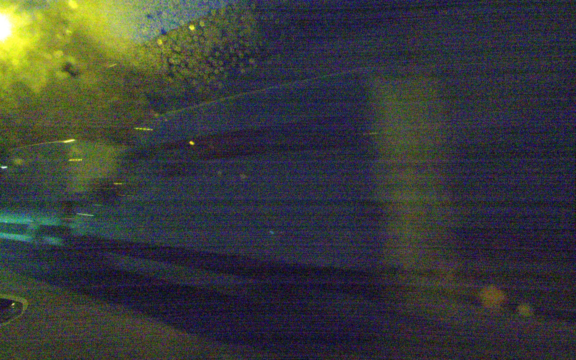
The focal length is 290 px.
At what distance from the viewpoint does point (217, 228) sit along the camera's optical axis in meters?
3.31

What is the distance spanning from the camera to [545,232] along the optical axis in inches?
269

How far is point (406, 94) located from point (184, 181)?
2693 mm

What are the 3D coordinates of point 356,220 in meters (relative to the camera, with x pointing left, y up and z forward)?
(-0.58, -0.29, 2.50)

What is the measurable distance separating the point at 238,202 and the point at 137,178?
1986 mm

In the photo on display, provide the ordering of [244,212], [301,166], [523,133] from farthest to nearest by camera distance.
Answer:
[523,133]
[244,212]
[301,166]

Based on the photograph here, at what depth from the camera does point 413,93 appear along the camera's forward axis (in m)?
2.87

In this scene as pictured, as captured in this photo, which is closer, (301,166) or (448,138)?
(301,166)

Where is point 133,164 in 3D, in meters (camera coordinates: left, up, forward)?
(2.26, 0.30, 4.29)

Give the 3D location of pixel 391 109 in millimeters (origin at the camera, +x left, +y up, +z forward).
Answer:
(-880, 622, 2505)

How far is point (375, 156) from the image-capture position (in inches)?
98.3

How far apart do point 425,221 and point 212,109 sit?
268 centimetres

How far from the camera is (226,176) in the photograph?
335 cm

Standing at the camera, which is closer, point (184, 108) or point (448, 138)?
point (184, 108)

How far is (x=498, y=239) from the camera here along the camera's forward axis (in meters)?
7.18

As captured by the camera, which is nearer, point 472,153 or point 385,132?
point 385,132

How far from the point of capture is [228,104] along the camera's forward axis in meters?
3.52

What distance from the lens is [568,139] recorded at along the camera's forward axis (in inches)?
261

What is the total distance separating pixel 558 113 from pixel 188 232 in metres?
8.25

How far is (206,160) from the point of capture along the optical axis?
3.54 metres

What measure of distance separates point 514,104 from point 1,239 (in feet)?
47.7

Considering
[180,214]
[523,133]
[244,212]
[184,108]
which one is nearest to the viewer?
[244,212]

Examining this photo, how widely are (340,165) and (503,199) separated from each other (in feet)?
22.1
